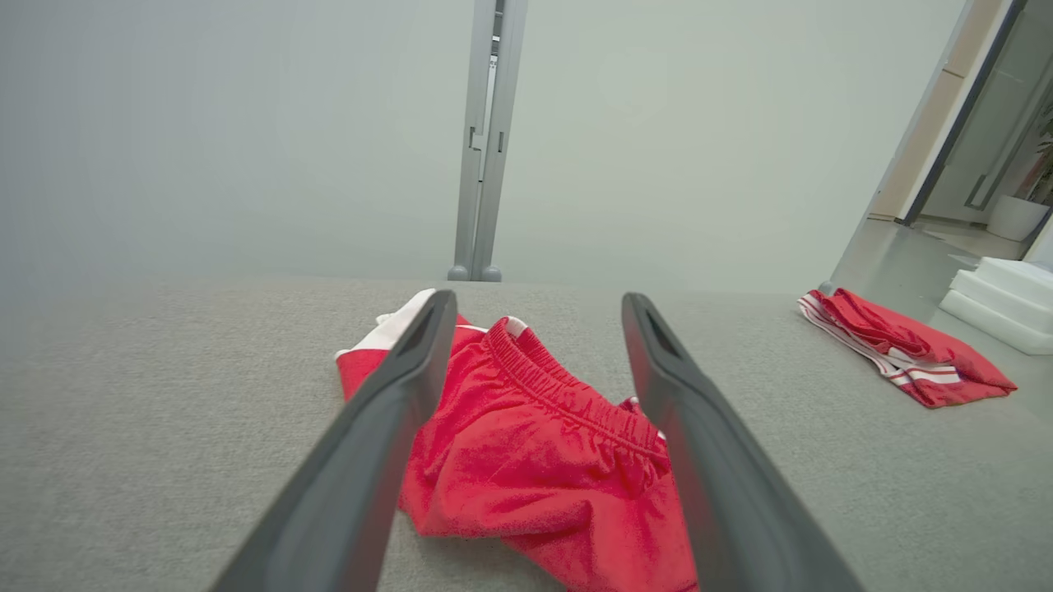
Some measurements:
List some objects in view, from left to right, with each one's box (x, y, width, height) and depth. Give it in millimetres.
red shorts: [337, 317, 360, 274], 200 mm
folded red cloth: [798, 289, 219, 119], 407 mm

